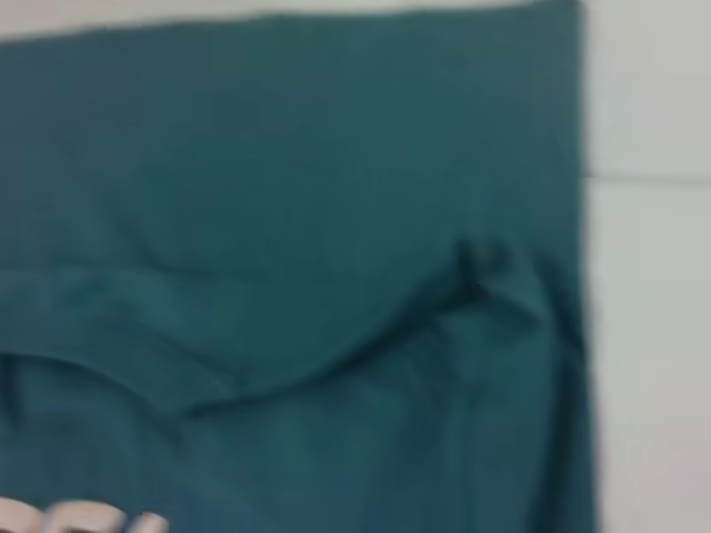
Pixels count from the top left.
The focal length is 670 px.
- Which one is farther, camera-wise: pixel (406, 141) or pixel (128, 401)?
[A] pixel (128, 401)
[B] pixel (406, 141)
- B
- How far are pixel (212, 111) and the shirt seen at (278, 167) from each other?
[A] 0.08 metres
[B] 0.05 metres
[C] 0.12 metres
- A
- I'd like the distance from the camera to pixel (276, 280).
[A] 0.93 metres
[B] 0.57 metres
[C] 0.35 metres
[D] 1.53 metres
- C
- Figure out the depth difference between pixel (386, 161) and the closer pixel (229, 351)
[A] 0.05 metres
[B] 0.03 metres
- A
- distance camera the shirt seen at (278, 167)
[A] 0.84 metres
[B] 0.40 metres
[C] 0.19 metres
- B
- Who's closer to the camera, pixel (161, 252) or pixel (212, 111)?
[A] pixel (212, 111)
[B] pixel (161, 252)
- B
